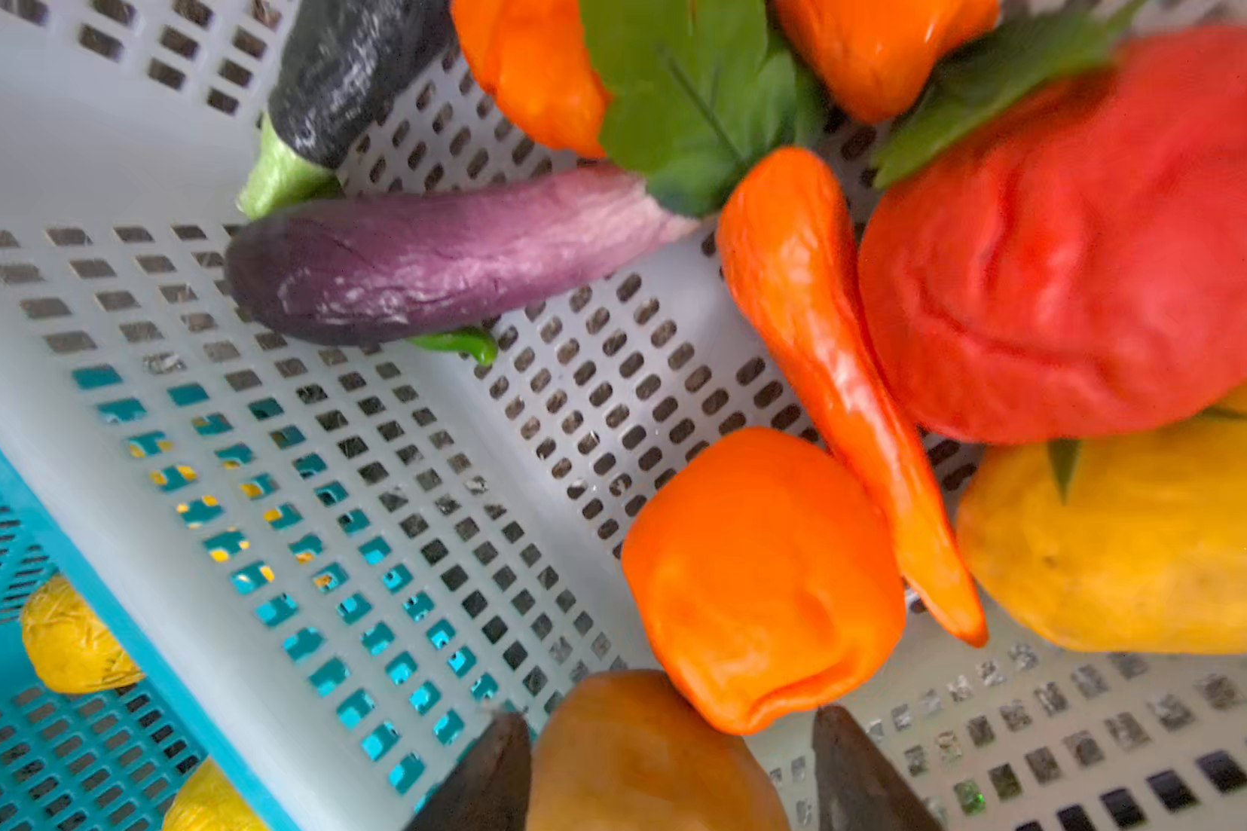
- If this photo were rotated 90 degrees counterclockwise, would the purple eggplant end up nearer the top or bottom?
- bottom
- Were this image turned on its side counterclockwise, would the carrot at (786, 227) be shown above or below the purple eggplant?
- above
